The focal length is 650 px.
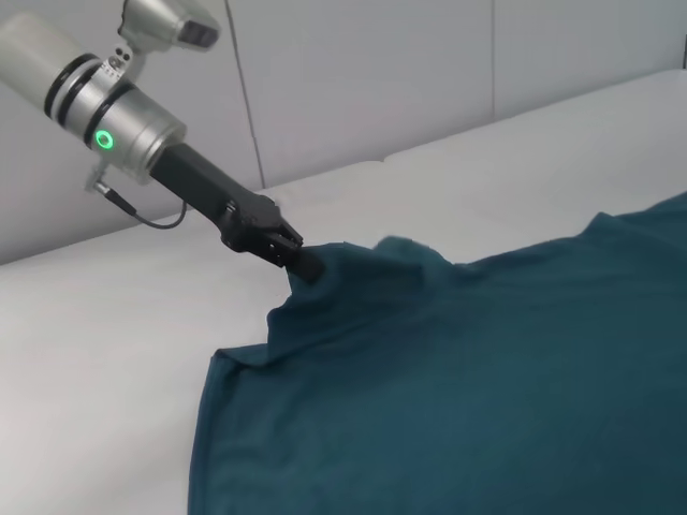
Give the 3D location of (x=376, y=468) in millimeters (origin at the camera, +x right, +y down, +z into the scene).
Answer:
(16, 133, 413)

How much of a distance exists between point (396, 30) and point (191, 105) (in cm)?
28.3

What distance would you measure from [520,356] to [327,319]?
6.45 inches

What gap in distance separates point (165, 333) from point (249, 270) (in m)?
0.118

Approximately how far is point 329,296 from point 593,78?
2.273 ft

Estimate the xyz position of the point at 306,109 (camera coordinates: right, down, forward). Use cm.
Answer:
(-5.8, -19.6, 85.3)

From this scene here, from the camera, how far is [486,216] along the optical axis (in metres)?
0.707

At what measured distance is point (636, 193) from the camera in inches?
27.64

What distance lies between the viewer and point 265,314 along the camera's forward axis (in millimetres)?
589

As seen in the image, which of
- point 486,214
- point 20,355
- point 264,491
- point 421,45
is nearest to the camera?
point 264,491

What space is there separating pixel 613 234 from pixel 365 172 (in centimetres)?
36.0

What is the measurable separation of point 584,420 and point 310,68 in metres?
0.577

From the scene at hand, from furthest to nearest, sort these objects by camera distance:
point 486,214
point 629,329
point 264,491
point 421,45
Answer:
1. point 421,45
2. point 486,214
3. point 629,329
4. point 264,491

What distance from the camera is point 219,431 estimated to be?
46.0 centimetres

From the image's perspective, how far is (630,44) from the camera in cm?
102.7

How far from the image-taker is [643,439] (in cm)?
39.4

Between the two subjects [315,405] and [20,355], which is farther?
[20,355]

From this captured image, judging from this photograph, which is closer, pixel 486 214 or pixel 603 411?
pixel 603 411

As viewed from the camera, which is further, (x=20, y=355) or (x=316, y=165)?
(x=316, y=165)

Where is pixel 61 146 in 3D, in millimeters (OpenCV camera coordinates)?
(-333, -130, 756)

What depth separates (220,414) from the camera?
47.5 cm

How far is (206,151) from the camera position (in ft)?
2.700

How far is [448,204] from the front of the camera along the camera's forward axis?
0.752 meters
